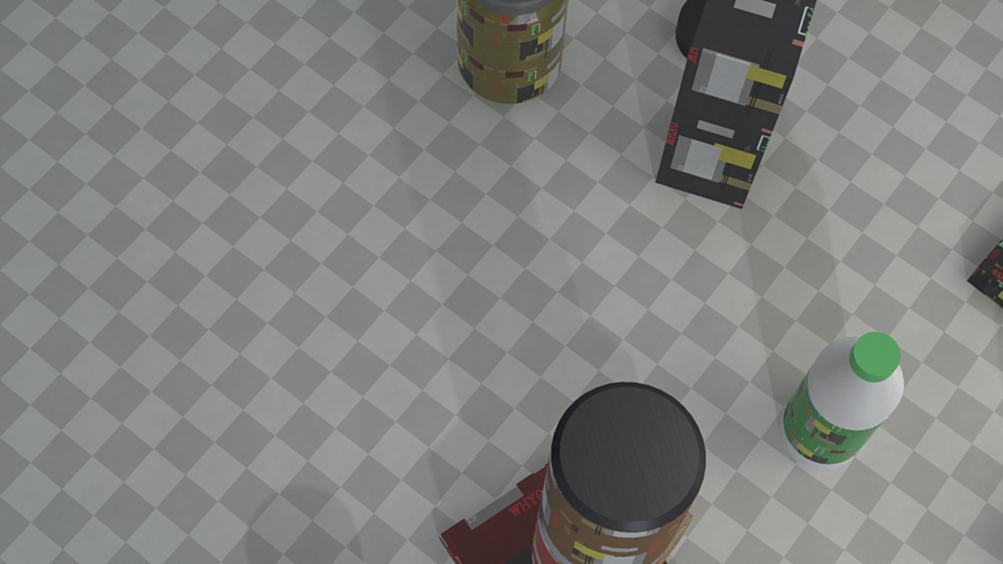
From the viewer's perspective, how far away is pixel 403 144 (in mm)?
1193

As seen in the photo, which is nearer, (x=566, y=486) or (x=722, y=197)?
(x=566, y=486)

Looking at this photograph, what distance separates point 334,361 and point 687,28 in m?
0.393

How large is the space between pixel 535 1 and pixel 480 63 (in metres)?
0.095

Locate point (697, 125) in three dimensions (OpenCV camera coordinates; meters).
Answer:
(0.141, -0.113, 1.084)

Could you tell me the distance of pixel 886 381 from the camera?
0.971 metres

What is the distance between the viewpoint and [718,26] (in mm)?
1001

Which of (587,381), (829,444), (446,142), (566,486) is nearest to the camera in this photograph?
(566,486)

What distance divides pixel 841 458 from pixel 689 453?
396 millimetres

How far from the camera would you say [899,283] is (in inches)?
45.50

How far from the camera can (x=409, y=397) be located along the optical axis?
1.113m

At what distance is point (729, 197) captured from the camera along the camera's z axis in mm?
1164

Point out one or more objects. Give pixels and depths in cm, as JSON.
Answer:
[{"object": "box", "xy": [733, 95], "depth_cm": 103.1}]

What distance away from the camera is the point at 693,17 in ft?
4.004

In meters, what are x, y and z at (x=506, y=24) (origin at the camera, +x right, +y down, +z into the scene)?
(0.004, -0.187, 1.094)

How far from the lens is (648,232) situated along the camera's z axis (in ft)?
3.832

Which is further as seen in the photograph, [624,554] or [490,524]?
[490,524]

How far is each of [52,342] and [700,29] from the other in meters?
0.529
